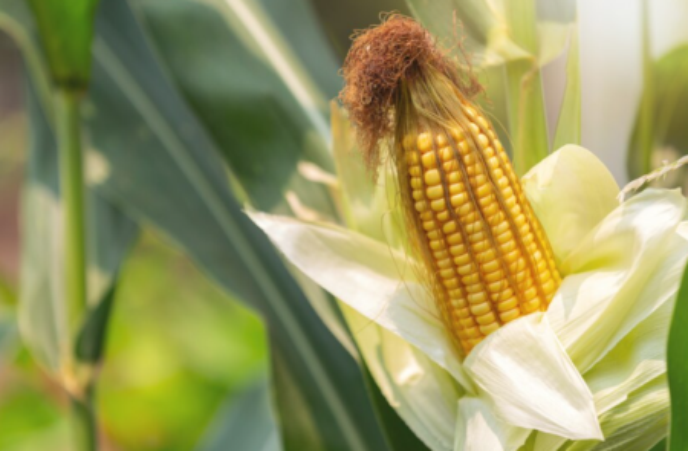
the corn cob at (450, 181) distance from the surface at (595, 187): 72 mm
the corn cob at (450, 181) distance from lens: 531 mm
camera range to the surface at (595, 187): 541 mm
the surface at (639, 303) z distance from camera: 531 mm
